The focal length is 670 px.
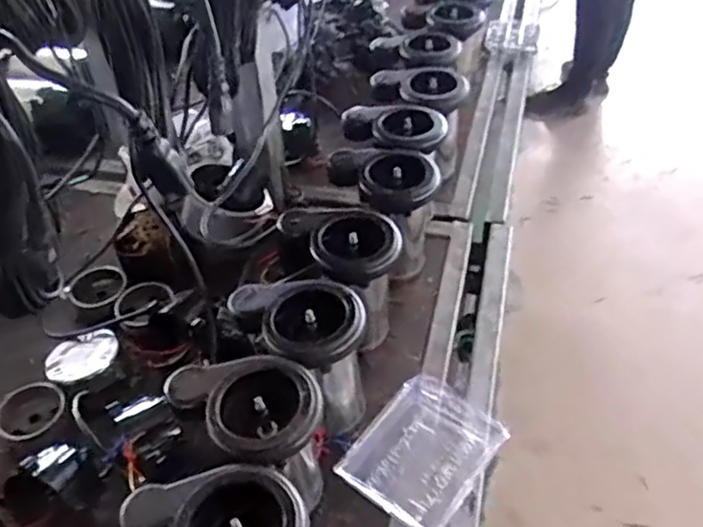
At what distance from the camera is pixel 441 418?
88.3cm

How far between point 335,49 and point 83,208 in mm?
754

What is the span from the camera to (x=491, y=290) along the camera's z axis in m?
1.067

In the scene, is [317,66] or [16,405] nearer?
[16,405]

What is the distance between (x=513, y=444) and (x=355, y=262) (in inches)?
43.74

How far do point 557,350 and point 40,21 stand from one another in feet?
4.936

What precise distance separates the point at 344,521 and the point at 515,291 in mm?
1408

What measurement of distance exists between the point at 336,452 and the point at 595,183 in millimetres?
2056

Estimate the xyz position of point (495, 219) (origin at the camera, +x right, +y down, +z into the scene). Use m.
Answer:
(0.254, -0.077, 1.183)

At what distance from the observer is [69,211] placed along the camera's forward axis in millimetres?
1193

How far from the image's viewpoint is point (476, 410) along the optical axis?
2.836 feet

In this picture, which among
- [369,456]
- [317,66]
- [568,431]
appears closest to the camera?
[369,456]

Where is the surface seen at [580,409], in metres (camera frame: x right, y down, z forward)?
(0.614, 0.393, 1.801)

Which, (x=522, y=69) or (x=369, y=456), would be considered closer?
(x=369, y=456)

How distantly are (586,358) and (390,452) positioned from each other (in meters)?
1.251

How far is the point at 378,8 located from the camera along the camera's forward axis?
1.780 metres

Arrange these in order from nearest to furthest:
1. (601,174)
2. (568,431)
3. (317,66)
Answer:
(317,66) → (568,431) → (601,174)

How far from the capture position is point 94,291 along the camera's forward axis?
1070 millimetres

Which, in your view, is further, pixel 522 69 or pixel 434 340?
pixel 522 69

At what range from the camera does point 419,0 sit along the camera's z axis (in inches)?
57.78

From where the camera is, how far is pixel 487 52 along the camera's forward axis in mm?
1669

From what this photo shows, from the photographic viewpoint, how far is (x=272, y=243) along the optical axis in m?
1.072

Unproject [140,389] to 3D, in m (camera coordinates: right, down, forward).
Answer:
(-0.304, 0.182, 0.964)
